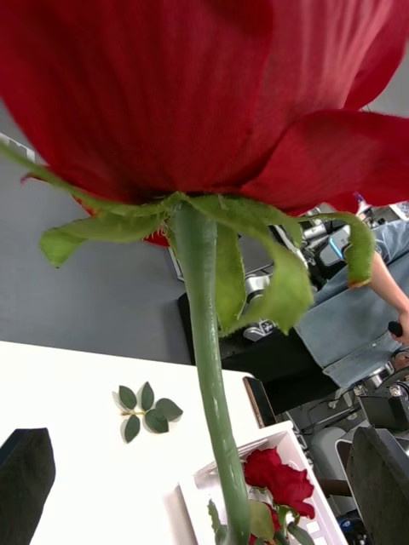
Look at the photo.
Measured from the camera, pixel 177,427 is 0.6 metres away.
As for pixel 63,205 and pixel 183,522, the farther away is pixel 63,205.
The distance between the lens and pixel 311,420 is 2.8 metres.
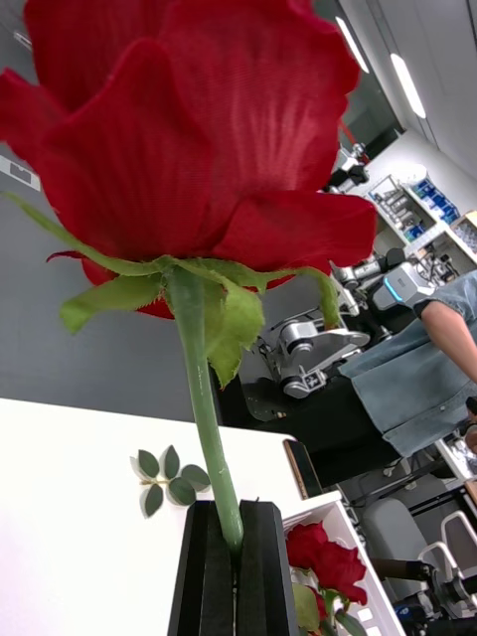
Measured from the camera, pixel 344,431 is 1.1 metres away.
As for pixel 115,322 and pixel 408,491, the farther away is pixel 408,491.
The distance between the lens and pixel 91,577 is 0.4 metres.
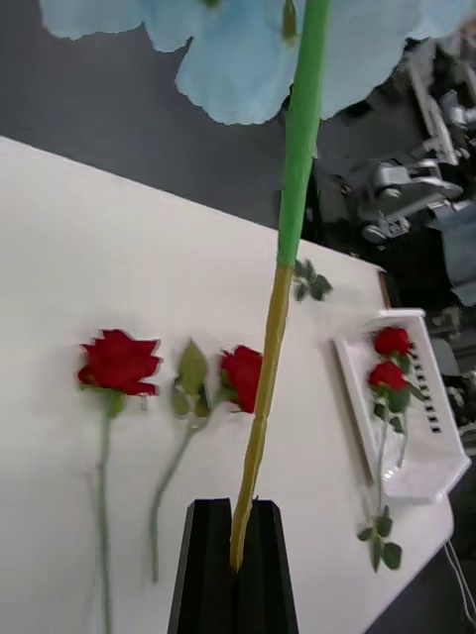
Measured from the camera, pixel 105,559 is 0.4 metres away.
As for pixel 447,604 and pixel 407,542, the farther away is pixel 447,604.
The distance between the lens and pixel 58,606 is 0.4 metres.
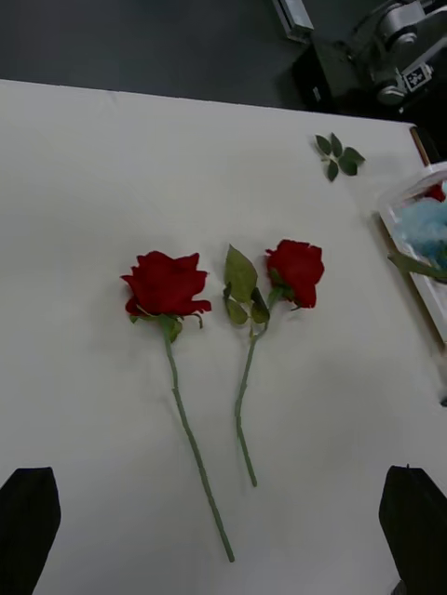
Measured from the camera, pixel 188,401 is 0.4 metres away.
As for pixel 413,489 and pixel 242,291, the farther away is pixel 242,291.
The distance between the lens and pixel 427,149 is 0.9 metres.
